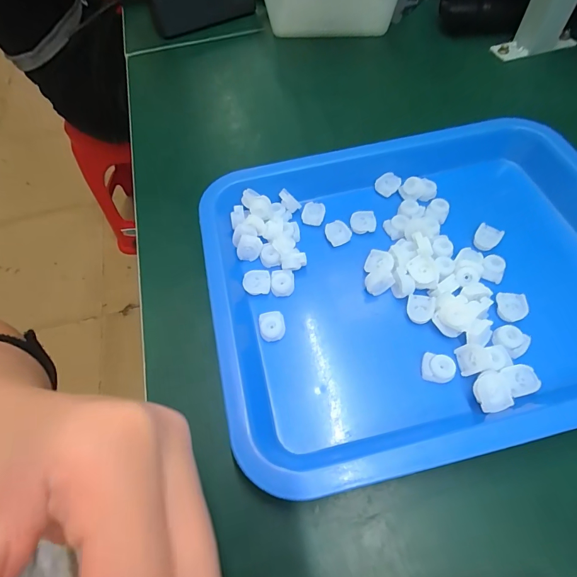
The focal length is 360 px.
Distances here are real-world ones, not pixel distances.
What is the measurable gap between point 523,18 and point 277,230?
1.240ft

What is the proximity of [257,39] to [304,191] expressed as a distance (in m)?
0.275

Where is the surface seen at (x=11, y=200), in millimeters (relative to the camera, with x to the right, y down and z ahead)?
(-1067, -338, 1376)

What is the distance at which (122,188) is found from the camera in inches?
50.38

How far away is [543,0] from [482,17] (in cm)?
6.8

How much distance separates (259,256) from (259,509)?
0.158 metres

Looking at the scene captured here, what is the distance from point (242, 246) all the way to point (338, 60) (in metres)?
0.313

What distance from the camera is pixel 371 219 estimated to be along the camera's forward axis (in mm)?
269

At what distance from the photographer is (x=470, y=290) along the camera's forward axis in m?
0.226

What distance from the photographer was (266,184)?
27.6 cm

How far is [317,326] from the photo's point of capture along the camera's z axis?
0.235 m

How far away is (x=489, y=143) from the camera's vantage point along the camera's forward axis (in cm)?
28.8

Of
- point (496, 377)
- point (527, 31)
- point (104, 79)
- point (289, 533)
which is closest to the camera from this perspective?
point (289, 533)

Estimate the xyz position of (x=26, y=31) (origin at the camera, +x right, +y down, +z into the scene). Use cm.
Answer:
(-48.4, -47.6, 66.2)

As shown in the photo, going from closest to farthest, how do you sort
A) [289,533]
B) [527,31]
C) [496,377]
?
[289,533] → [496,377] → [527,31]

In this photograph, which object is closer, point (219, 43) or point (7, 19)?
point (219, 43)

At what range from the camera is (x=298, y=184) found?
28.4 cm

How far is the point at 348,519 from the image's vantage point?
0.181 meters

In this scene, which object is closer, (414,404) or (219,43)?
(414,404)

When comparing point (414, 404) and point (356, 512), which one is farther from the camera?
point (414, 404)

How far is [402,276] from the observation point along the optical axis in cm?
23.6

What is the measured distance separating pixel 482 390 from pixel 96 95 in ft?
2.609

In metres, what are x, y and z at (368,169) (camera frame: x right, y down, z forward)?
(0.064, -0.095, 0.287)
